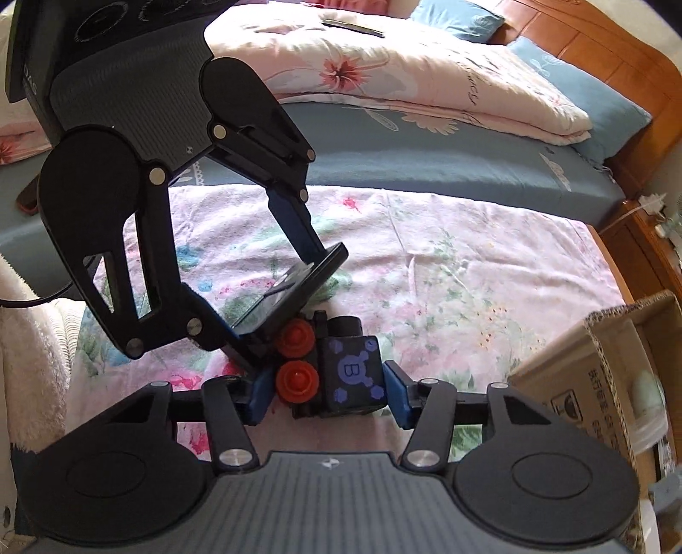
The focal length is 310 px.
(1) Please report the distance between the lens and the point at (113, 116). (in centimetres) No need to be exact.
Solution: The point at (113, 116) lies at roughly 8 cm from the camera.
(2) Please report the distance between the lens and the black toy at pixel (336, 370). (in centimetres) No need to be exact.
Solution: The black toy at pixel (336, 370) lies at roughly 13 cm from the camera.
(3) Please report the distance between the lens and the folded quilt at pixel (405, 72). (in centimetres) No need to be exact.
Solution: The folded quilt at pixel (405, 72) lies at roughly 49 cm from the camera.
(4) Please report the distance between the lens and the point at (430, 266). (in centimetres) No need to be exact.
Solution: The point at (430, 266) lies at roughly 22 cm from the camera.
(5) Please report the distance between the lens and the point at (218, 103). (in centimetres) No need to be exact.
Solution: The point at (218, 103) lies at roughly 12 cm from the camera.
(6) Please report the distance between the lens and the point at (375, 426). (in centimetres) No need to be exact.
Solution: The point at (375, 426) lies at roughly 16 cm from the camera.
